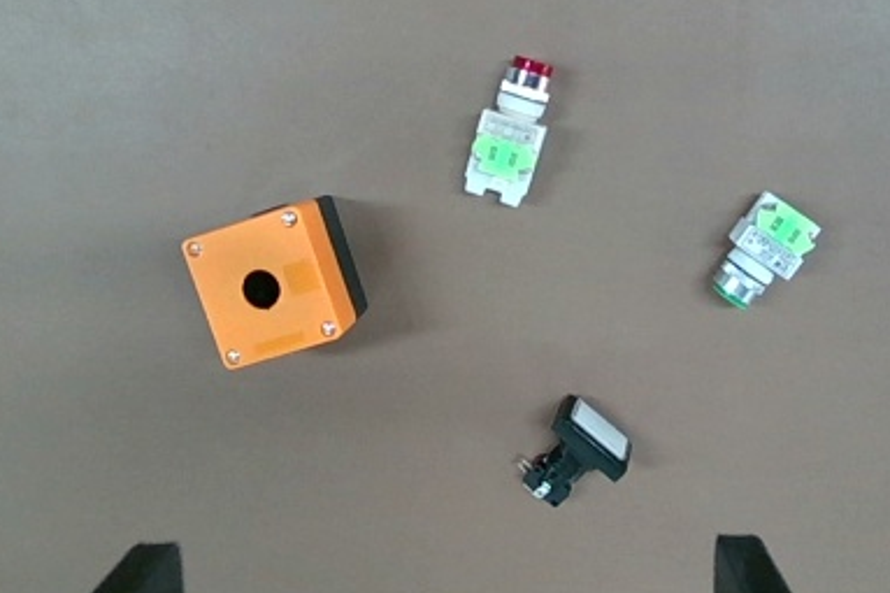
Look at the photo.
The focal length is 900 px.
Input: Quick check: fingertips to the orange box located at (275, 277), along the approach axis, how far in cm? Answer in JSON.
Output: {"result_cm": 33.4}
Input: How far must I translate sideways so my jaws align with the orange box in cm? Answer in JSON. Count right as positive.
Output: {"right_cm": -12.1}
